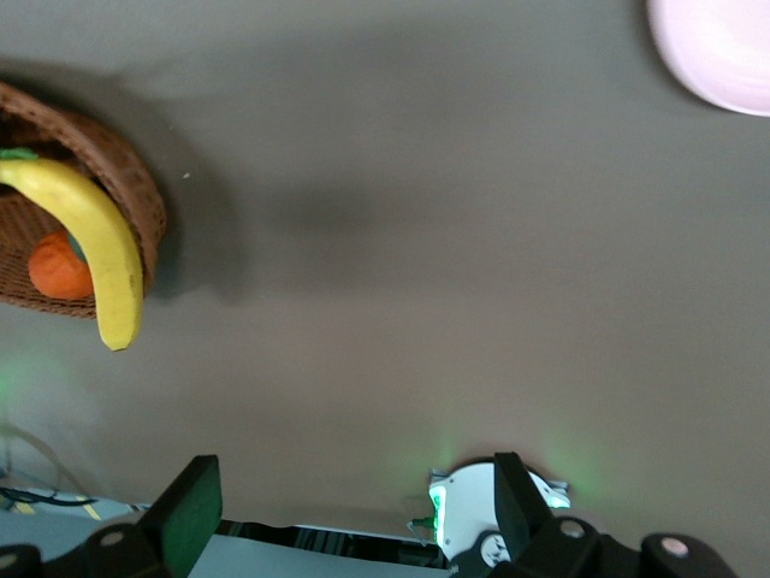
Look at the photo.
Which way should the banana slide to get farther from the centre of the photo, left or right? Answer in JSON.
=> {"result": "left"}
When the banana is dragged toward the photo's centre, which side of it trails, left or right? Answer in JSON.
=> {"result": "left"}
Splitting the image down the middle, would the left piece hold less or more of the pink plate at (712, 42) than the right piece? Answer in JSON.
=> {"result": "less"}
